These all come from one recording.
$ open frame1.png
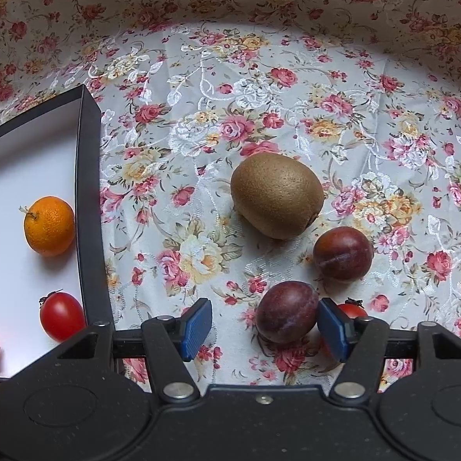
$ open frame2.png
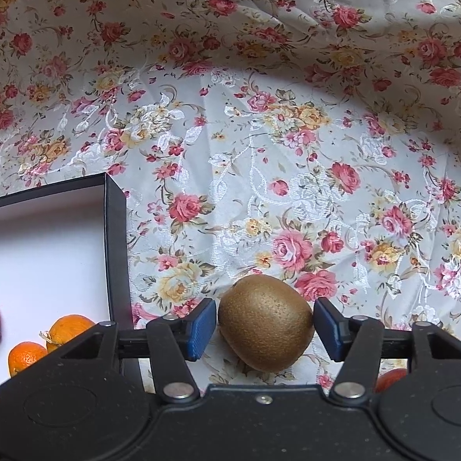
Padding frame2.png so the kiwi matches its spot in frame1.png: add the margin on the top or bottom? bottom
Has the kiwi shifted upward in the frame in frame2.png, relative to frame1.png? no
